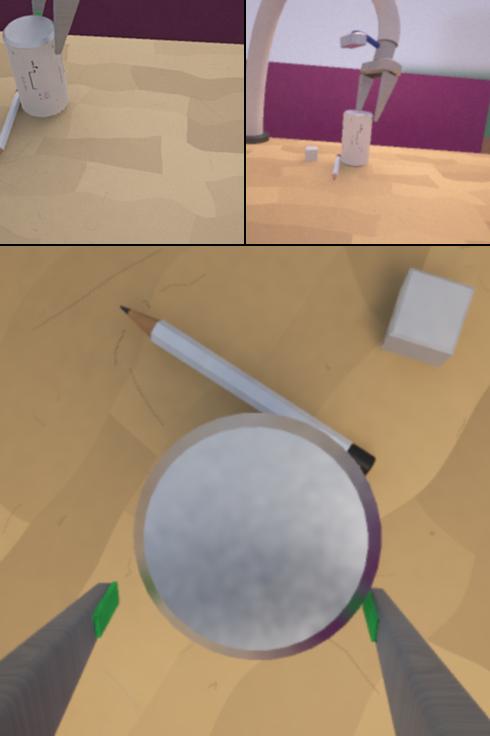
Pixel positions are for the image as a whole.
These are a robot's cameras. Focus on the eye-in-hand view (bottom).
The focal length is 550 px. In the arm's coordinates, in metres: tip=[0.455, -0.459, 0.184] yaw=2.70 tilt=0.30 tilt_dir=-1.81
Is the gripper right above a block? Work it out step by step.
Block: at (428, 318)
Going straight down, the gripper lands at: (268, 549)
Offset right in the image ≈ 0.066 m
Offset up in the image ≈ 0.100 m
Image right, in the arm's axes = (cos(yaw), sin(yaw)) = (cos(2.70), sin(2.70)) = (-0.904, 0.427)
Image up, in the arm's axes = (-sin(yaw), cos(yaw)) = (-0.427, -0.904)
Move = offset right * image right + offset up * image up = 0.066 * (-0.904, 0.427) + 0.100 * (-0.427, -0.904) = (-0.102, -0.062) m
New position = tip + move = (0.455, -0.459) + (-0.102, -0.062) = (0.353, -0.521) m
Length of the move = sqrt((-0.102)^2 + (-0.062)^2) = 0.119 m
Lined up (within 0.02 m)? 0.119 >= 0.02, so no
